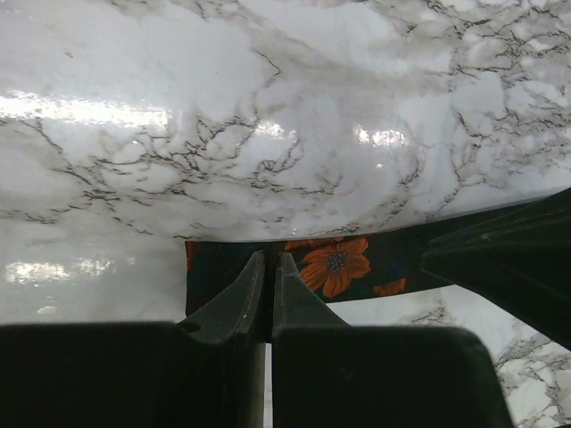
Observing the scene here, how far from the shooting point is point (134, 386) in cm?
3.1

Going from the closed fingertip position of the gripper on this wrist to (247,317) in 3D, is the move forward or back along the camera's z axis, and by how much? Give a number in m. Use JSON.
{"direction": "back", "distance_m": 0.067}

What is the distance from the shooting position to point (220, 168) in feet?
0.57

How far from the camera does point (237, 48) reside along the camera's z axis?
0.17 m

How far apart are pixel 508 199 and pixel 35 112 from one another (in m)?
0.28

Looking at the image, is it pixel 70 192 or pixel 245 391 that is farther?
pixel 70 192

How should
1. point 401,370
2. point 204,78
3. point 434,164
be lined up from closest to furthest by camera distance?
point 401,370
point 204,78
point 434,164

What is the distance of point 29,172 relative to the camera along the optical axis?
0.15 meters

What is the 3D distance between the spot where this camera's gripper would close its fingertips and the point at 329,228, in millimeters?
60

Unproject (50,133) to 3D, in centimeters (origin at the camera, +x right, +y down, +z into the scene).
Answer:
(-10.1, -3.6, 14.8)

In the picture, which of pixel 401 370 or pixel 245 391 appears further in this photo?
pixel 245 391

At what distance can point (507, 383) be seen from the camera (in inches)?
10.77

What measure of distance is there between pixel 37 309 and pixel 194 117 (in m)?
0.11

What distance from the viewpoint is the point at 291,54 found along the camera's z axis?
17.6 centimetres

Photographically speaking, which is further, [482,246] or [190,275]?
[190,275]

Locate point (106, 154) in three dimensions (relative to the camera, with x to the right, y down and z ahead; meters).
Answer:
(-0.082, -0.029, 0.156)

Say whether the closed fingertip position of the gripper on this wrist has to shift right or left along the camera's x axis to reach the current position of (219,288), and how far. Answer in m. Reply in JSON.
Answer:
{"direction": "left", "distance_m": 0.029}

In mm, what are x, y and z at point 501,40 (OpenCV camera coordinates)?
(135, -112, 218)

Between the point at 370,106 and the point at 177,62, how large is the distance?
10.4cm

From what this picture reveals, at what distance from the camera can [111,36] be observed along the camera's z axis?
0.15m

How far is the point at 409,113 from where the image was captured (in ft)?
0.67

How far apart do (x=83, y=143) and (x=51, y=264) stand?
56mm

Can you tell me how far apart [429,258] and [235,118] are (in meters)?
0.12

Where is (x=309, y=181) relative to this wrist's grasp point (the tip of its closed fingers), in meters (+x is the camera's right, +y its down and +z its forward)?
(0.018, -0.039, 0.041)

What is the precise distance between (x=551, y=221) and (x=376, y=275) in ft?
0.33

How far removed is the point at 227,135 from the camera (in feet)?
0.56

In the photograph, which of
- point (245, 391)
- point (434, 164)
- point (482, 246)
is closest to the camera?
point (245, 391)
